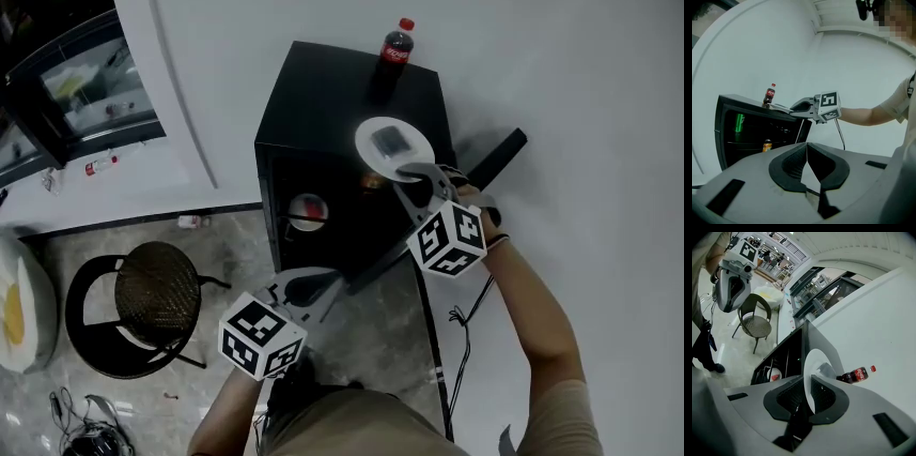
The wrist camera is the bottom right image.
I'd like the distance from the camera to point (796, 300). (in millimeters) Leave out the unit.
2174
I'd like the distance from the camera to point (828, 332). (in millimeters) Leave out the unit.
605
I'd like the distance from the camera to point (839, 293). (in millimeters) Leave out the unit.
965
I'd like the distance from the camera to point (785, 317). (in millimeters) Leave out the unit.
1444
